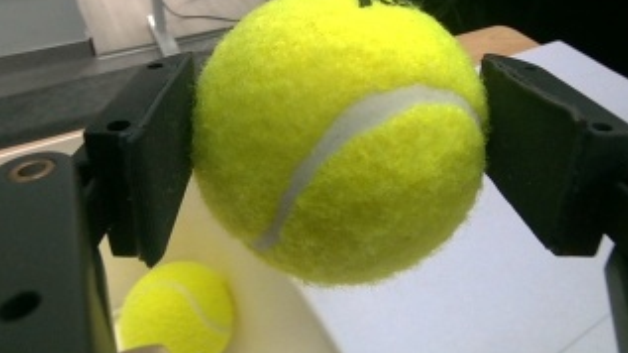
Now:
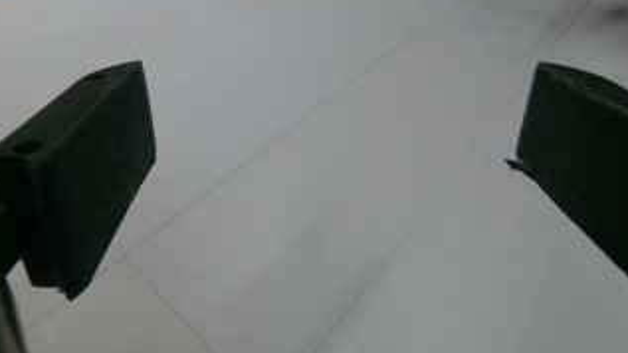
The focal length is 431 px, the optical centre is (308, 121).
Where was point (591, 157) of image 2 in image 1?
on the gripper
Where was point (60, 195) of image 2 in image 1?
on the gripper
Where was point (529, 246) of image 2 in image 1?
out of view
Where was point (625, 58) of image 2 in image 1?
out of view
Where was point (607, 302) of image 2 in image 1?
out of view
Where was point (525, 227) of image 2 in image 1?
out of view
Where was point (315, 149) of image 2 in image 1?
out of view
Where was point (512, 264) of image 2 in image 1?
out of view
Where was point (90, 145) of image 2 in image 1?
on the gripper
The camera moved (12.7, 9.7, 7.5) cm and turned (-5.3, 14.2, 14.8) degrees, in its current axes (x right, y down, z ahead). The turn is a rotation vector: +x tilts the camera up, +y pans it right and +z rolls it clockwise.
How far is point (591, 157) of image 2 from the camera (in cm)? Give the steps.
Same point in image 1: it moves with the camera, so can't triangulate
Depth ≈ 7.8 cm
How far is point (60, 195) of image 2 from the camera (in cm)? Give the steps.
Same point in image 1: it moves with the camera, so can't triangulate
Depth ≈ 6.5 cm
